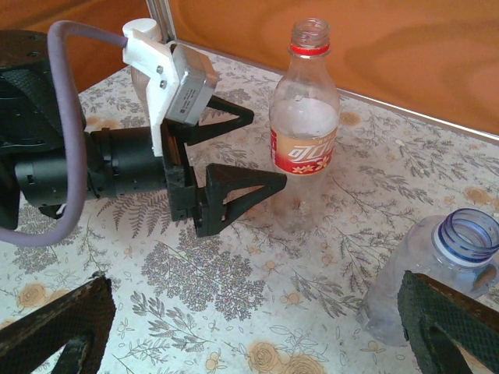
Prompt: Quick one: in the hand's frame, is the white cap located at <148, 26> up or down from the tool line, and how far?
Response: The gripper should go 8.2 centimetres up.

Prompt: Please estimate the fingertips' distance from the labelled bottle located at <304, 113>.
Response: 18.5 centimetres from the fingertips.

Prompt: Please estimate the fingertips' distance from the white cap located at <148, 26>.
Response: 34.1 centimetres from the fingertips.

